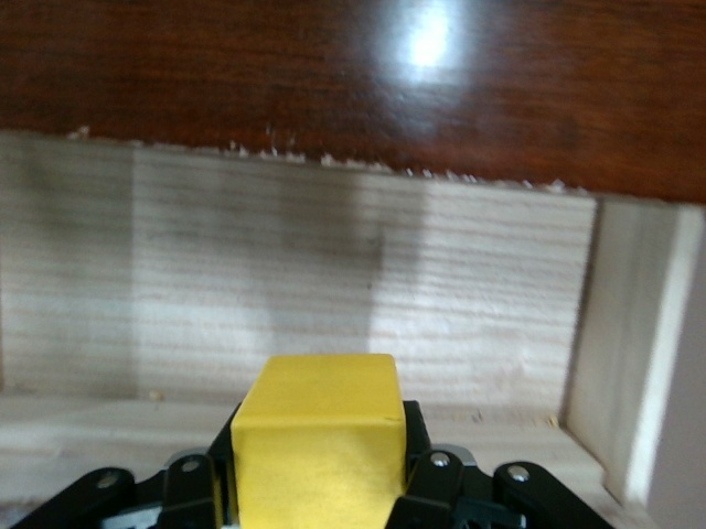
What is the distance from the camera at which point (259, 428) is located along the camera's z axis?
0.121m

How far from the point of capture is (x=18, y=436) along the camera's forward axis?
0.190 m

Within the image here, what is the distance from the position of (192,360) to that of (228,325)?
0.087 ft

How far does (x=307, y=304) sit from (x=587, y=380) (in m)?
0.146

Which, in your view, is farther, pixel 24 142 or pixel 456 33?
pixel 24 142

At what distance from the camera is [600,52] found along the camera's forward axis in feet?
0.405

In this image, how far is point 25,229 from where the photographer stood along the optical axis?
20.4cm

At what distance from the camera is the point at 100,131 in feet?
0.390

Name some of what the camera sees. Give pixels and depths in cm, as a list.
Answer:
- yellow block (318, 441): 12.2 cm

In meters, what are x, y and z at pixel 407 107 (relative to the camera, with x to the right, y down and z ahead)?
(0.015, -0.045, 0.121)

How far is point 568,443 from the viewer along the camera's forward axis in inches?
8.45

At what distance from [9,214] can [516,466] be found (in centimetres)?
24.1

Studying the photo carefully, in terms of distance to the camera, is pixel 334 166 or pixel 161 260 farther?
pixel 161 260

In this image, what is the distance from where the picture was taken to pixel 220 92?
119 millimetres

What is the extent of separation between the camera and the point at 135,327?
21.2 centimetres

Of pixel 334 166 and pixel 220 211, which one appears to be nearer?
pixel 334 166

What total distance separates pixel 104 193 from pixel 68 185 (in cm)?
1.7

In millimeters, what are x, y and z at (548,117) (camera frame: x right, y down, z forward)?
(56, -43, 124)
